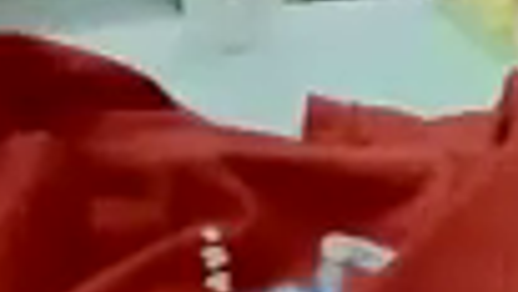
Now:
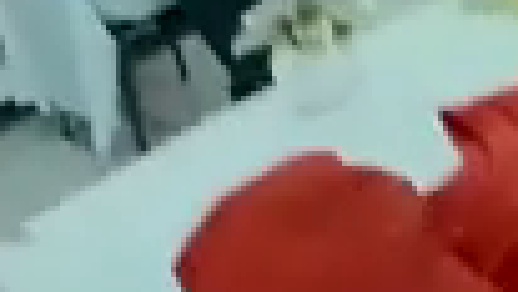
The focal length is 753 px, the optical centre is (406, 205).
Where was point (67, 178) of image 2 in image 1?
hidden
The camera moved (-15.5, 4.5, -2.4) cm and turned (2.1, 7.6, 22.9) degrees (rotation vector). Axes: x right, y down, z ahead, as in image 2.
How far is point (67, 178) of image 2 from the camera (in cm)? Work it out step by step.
In image 1: hidden, so can't triangulate
Depth by eye: about 228.4 cm
